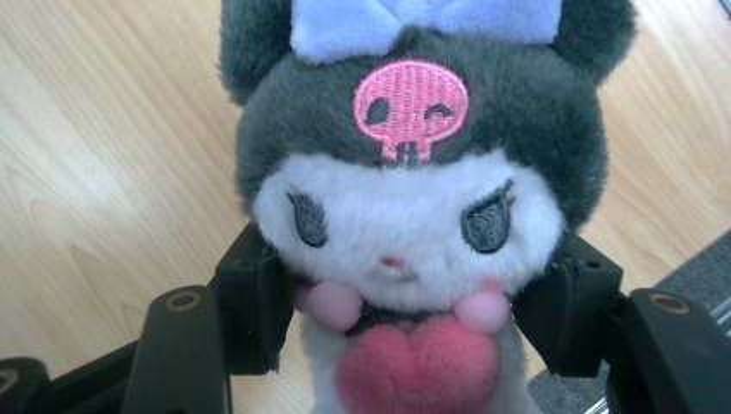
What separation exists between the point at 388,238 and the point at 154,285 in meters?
0.27

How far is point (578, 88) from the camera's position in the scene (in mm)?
63

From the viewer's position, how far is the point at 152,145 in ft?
0.89

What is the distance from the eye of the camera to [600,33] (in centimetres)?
6.2

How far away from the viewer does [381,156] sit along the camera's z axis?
0.212 feet

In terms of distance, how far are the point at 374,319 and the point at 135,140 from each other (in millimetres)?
268

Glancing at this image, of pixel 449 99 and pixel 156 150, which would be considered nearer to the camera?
pixel 449 99

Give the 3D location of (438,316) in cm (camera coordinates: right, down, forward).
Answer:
(1.5, 2.2, 7.5)

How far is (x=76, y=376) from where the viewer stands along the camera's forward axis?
6.1 cm

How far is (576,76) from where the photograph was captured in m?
0.06

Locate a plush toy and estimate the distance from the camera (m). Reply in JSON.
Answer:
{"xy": [406, 214], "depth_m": 0.066}

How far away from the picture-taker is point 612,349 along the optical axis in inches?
2.71

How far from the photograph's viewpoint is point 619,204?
0.950 feet

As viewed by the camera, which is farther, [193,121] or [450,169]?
[193,121]

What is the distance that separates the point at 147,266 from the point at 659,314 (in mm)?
302

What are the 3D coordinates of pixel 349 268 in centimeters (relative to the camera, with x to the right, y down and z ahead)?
(-0.3, 1.2, 7.2)

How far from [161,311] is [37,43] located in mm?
313
